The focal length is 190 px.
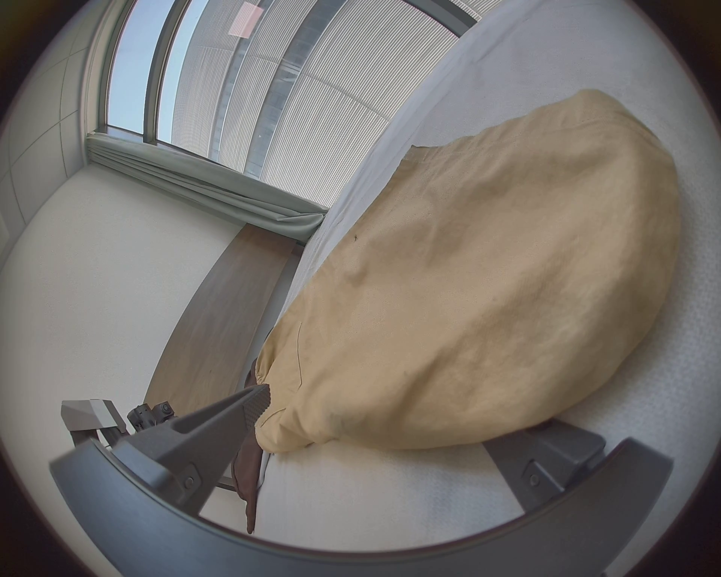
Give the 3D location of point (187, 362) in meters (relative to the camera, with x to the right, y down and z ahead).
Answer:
(-0.783, 0.334, 0.677)

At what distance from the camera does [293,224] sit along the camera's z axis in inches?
46.12

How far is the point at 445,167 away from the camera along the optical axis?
0.127 meters

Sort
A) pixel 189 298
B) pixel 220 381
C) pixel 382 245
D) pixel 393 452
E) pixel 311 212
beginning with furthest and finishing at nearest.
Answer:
pixel 311 212
pixel 189 298
pixel 220 381
pixel 382 245
pixel 393 452

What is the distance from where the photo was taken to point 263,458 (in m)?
0.274

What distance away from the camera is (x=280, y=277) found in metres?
1.163

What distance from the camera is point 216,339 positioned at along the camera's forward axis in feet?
2.620

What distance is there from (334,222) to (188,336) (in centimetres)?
87.3

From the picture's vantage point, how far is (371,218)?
205 mm

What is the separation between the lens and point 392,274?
0.411ft

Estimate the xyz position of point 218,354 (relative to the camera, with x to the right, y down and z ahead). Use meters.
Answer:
(-0.662, 0.309, 0.768)

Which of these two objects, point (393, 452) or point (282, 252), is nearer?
point (393, 452)

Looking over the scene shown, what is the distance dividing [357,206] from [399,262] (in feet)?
1.056

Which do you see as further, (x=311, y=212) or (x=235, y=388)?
(x=311, y=212)

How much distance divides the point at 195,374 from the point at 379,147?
1.189 metres

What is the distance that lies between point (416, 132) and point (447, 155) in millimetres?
205

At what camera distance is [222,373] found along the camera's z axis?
73.5 cm

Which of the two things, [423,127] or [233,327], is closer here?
[423,127]

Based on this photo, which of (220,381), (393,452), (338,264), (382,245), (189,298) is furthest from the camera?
(189,298)

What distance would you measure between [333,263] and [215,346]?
90.5 centimetres

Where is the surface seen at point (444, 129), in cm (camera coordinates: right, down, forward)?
(9.8, -18.3, 17.4)

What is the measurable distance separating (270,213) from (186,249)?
0.588 meters

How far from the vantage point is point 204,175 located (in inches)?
36.11
